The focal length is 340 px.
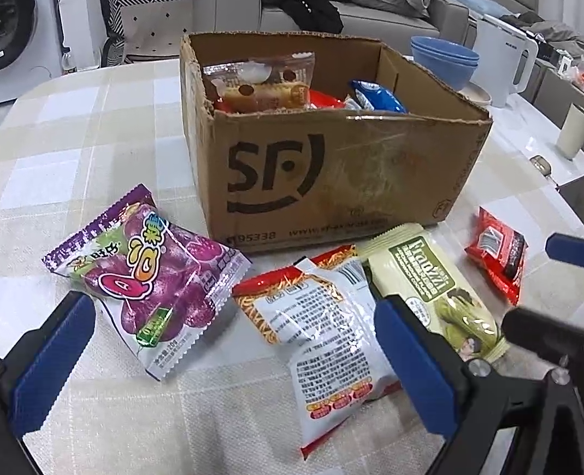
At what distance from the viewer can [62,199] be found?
285mm

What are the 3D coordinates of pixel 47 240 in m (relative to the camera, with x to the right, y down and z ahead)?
(-0.223, 0.009, 0.251)

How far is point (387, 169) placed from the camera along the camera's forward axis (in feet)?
0.77

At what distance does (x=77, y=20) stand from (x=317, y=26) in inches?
51.08

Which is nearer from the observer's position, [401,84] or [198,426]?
[198,426]

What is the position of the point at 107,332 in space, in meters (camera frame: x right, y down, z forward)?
(-0.131, 0.073, 0.214)

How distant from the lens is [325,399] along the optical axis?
18.0 centimetres

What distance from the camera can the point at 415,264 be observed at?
9.45 inches

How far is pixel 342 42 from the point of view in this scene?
336 mm

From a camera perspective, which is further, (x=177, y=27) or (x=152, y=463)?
(x=177, y=27)

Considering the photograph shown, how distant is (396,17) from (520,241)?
76.69 inches

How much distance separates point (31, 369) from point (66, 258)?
0.678 ft

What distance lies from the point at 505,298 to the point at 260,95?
0.30 metres

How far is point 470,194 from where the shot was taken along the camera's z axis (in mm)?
378

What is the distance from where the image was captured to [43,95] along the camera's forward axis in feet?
1.37

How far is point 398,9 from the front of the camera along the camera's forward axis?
1696mm

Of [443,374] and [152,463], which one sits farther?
[152,463]

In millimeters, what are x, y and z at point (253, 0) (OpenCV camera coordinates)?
(-140, -1111, 1294)

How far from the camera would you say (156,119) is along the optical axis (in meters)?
0.40

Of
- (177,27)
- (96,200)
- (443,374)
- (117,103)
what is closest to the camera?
(443,374)

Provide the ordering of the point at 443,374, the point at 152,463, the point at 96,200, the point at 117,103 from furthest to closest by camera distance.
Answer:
the point at 117,103 → the point at 96,200 → the point at 152,463 → the point at 443,374

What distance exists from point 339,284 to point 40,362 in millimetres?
180

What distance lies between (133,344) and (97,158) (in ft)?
0.80
